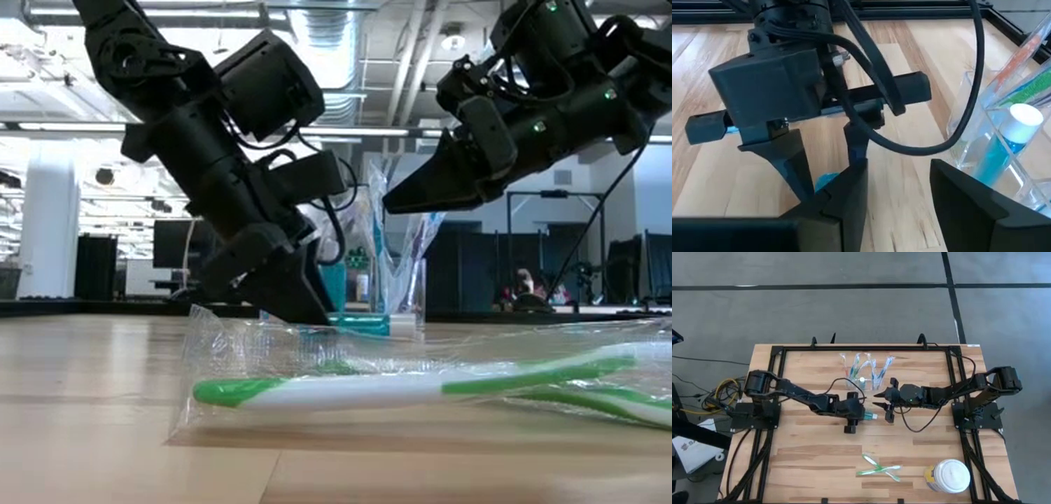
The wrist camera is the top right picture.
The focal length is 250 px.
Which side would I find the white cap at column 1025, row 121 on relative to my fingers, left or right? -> right
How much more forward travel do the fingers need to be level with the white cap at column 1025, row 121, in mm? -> 63 mm
